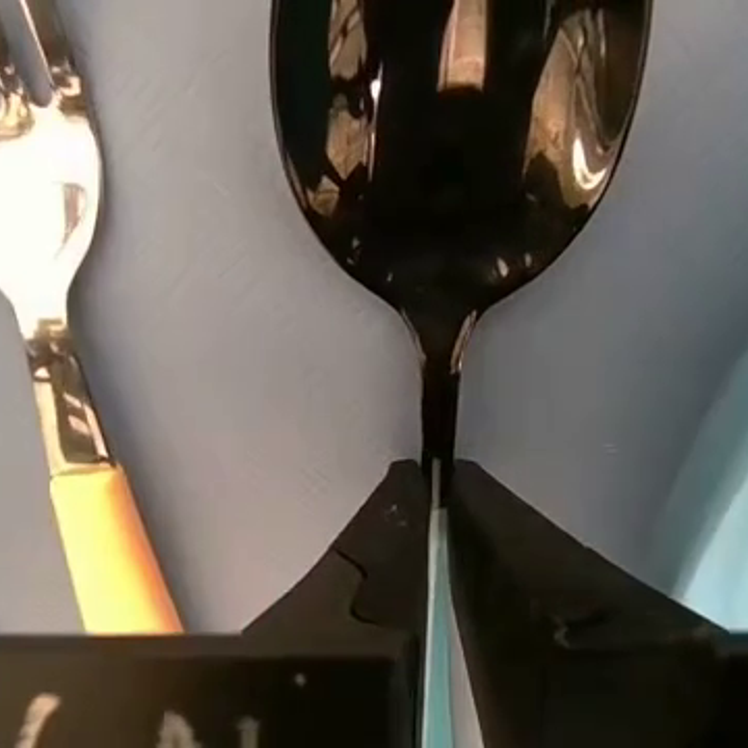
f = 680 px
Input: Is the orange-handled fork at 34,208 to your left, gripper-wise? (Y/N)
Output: Y
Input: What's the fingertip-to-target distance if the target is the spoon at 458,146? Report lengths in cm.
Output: I'd put it at 5.4 centimeters.
